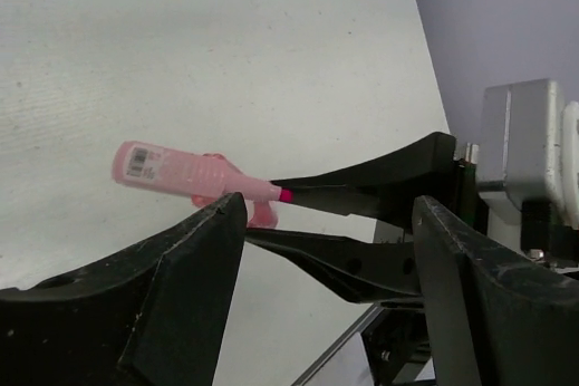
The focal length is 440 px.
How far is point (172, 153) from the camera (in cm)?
19.6
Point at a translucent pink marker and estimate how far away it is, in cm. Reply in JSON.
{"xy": [146, 166], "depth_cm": 19.0}
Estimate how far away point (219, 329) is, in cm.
12.3
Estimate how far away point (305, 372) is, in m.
0.401
